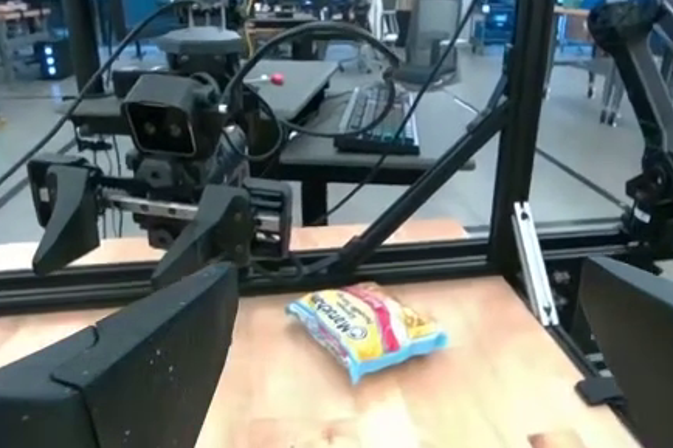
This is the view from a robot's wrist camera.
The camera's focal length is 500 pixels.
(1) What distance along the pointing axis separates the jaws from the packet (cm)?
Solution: 31.6 cm.
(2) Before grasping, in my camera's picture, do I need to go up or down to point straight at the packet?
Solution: Down.
